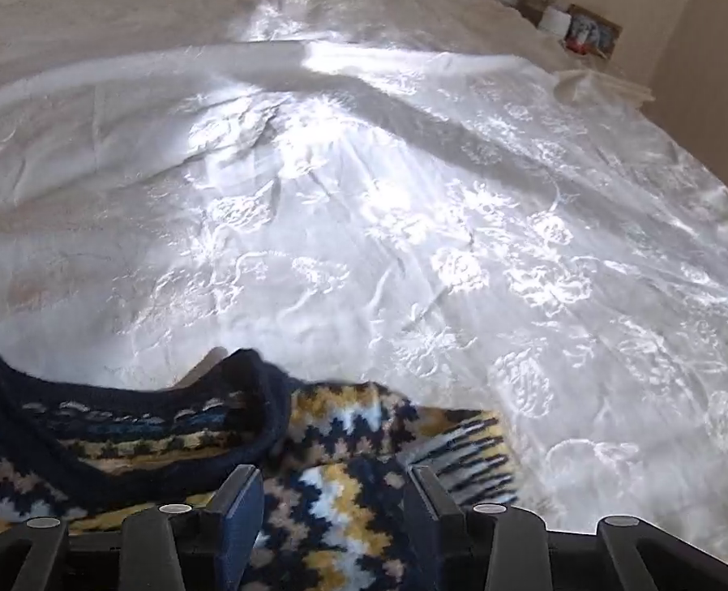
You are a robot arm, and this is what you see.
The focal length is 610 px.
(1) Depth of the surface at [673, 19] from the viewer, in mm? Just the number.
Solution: 2009
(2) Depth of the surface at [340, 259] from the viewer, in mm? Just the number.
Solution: 469
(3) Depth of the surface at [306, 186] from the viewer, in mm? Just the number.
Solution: 535
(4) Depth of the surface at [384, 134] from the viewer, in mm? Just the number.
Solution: 671
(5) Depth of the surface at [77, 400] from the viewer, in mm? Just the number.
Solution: 298
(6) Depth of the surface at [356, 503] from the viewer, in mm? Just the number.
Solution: 297
